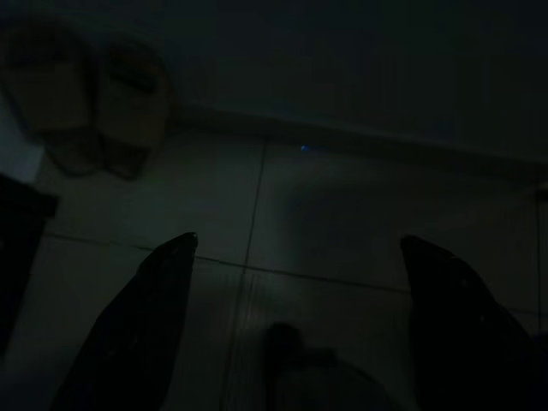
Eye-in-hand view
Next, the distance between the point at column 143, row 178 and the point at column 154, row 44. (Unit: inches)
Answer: 11.0
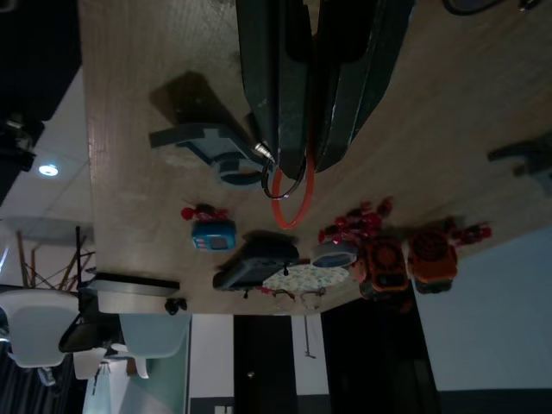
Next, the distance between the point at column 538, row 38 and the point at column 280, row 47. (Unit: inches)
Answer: 11.0
